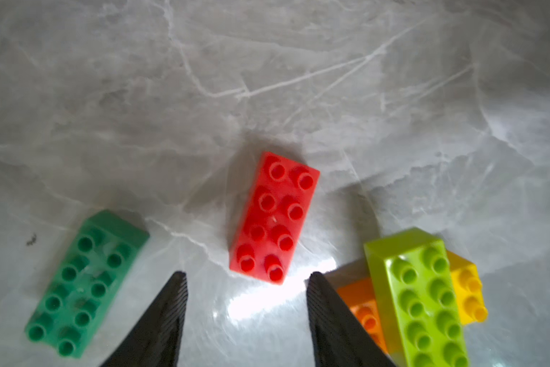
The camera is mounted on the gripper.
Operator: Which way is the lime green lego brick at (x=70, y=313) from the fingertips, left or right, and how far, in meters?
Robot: left by 0.091
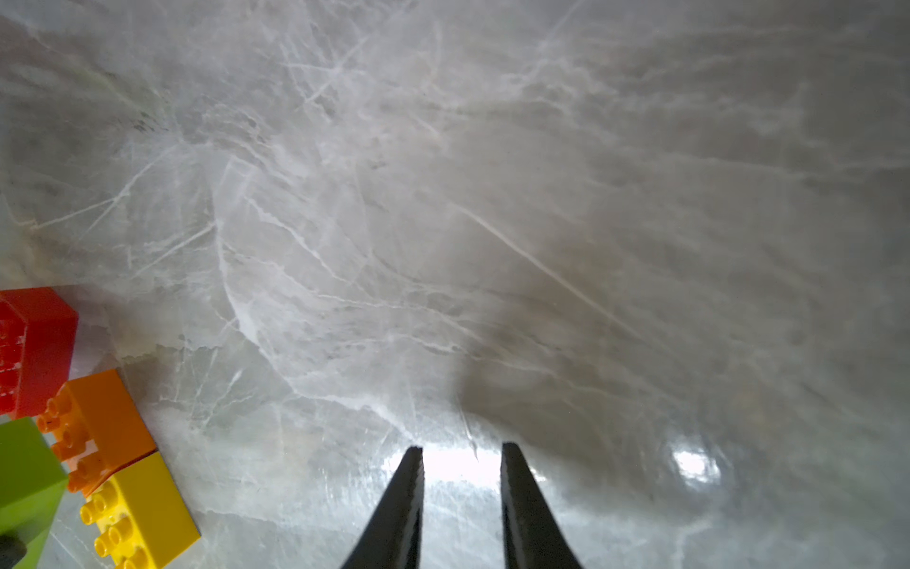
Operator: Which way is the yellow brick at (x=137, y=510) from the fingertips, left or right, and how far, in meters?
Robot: left by 0.152
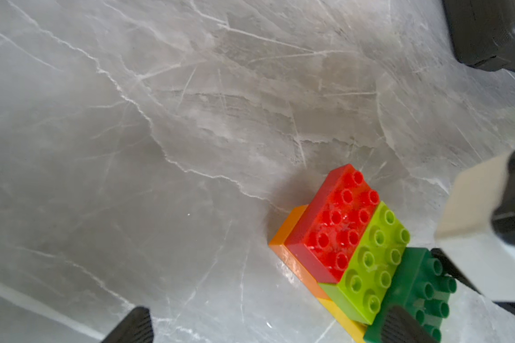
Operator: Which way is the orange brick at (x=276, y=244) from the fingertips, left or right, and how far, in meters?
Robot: right by 0.006
